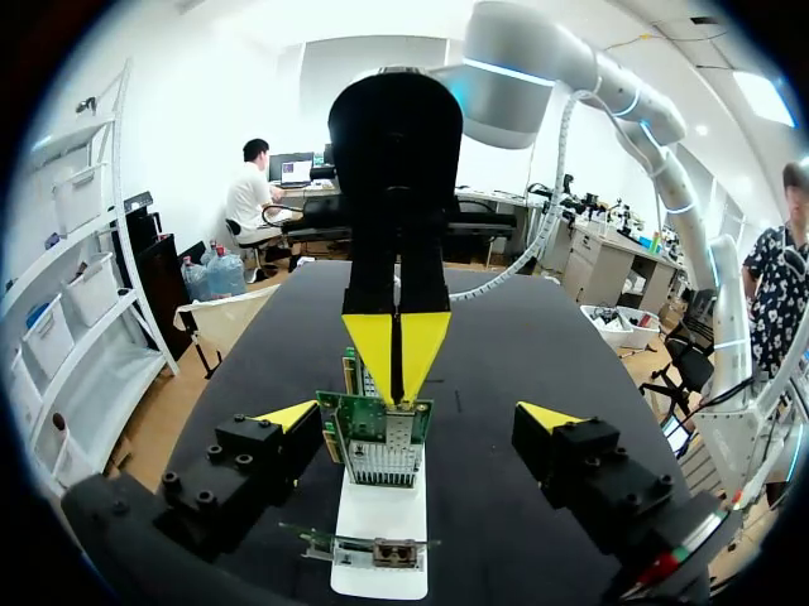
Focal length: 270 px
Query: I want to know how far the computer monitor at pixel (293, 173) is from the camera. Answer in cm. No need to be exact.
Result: 243
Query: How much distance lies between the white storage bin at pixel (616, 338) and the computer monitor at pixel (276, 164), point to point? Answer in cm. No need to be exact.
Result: 363
